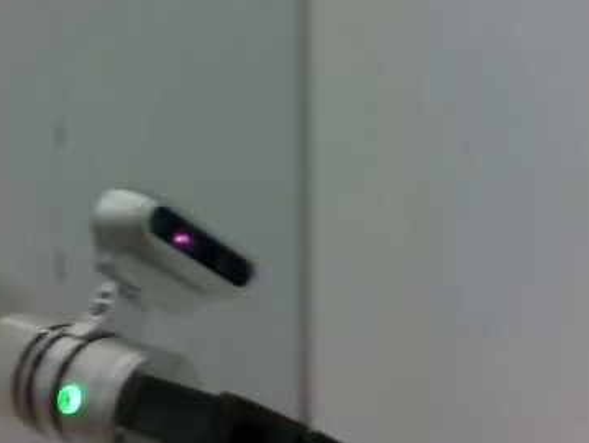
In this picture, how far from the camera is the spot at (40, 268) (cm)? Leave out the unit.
127.2
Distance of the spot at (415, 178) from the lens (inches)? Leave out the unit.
40.3
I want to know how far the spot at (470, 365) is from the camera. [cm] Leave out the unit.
93.7
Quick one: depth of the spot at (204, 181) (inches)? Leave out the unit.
51.2
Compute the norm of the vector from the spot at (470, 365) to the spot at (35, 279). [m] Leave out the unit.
0.599
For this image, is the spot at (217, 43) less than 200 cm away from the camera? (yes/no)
Yes.
